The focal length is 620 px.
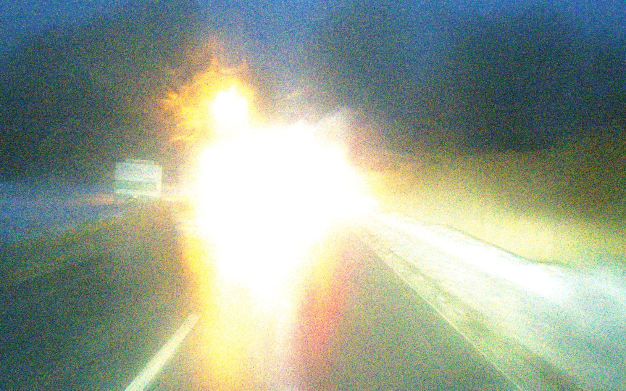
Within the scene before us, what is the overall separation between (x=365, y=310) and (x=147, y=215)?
17.2m

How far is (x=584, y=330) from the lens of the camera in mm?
6266

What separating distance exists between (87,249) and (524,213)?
9545 millimetres

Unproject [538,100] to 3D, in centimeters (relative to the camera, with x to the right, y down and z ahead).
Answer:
(2271, -915, 6177)

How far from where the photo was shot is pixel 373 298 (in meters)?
8.69

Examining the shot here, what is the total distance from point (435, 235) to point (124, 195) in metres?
19.4

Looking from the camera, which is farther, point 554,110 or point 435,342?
point 554,110

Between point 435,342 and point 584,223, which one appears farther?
point 584,223

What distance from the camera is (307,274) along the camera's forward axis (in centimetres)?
1061

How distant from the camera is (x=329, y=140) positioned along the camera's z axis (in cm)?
6976

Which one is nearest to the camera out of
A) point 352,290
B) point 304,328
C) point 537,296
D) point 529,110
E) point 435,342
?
point 435,342

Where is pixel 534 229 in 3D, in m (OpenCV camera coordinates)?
(4.17, 0.62, 11.59)

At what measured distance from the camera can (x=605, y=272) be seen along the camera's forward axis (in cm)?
881

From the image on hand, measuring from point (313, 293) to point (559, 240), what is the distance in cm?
455

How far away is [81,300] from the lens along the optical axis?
812 cm

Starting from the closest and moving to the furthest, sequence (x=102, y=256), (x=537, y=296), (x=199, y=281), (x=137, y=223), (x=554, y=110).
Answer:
(x=537, y=296) < (x=199, y=281) < (x=102, y=256) < (x=137, y=223) < (x=554, y=110)

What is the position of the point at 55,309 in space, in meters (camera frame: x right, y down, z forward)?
(-3.11, 1.32, 7.49)

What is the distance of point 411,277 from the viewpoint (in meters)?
10.5

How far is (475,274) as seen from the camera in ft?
33.3

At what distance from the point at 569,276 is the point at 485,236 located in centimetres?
562

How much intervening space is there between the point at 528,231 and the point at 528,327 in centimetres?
599

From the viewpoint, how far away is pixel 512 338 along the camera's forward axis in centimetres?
592

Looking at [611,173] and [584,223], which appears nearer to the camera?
[611,173]
